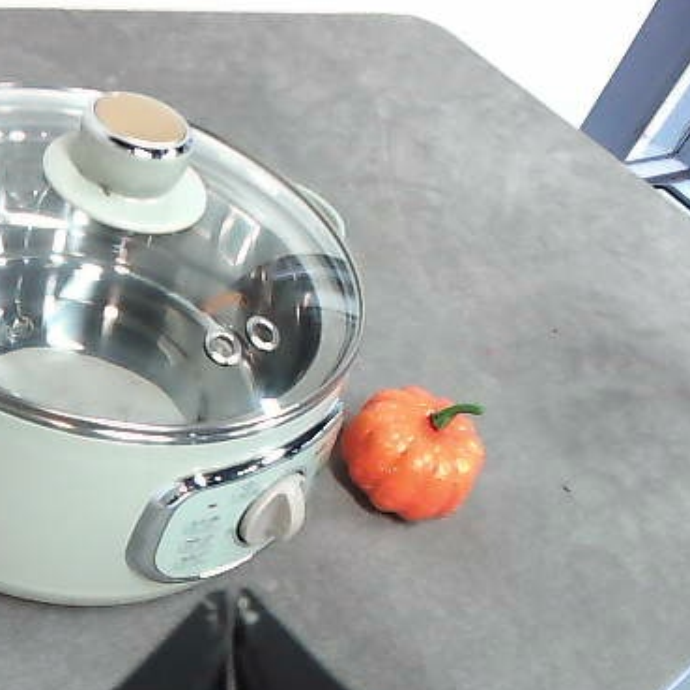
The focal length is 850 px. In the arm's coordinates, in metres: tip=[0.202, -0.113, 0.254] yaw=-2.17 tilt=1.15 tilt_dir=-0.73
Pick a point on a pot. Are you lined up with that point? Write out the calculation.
Pot: at (57, 464)
Where the gripper would land, going straight down: below the image
Offset right in the image ≈ -0.031 m
Offset up in the image ≈ 0.139 m
Image right, in the arm's axes = (cos(yaw), sin(yaw)) = (cos(-2.17), sin(-2.17)) = (-0.564, -0.826)
Image up, in the arm's axes = (-sin(yaw), cos(yaw)) = (0.826, -0.564)
Move = offset right × image right + offset up × image up = -0.031 × (-0.564, -0.826) + 0.139 × (0.826, -0.564) = (0.132, -0.053) m
New position = tip + move = (0.202, -0.113) + (0.132, -0.053) = (0.334, -0.166) m
Distance to move = √(0.132² + (-0.053)²) = 0.142 m
Lined up (within 0.02 m)? 0.142 ≥ 0.02, so no
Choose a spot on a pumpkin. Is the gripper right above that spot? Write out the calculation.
Pumpkin: at (412, 453)
Where the gripper would land, going straight down: below the image
Offset right in the image ≈ 0.162 m
Offset up in the image ≈ 0.257 m
Image right, in the arm's axes = (cos(yaw), sin(yaw)) = (cos(-2.17), sin(-2.17)) = (-0.564, -0.826)
Image up, in the arm's axes = (-sin(yaw), cos(yaw)) = (0.826, -0.564)
Move = offset right × image right + offset up × image up = 0.162 × (-0.564, -0.826) + 0.257 × (0.826, -0.564) = (0.121, -0.279) m
New position = tip + move = (0.202, -0.113) + (0.121, -0.279) = (0.323, -0.392) m
Distance to move = √(0.121² + (-0.279)²) = 0.304 m
Lined up (within 0.02 m)? 0.304 ≥ 0.02, so no
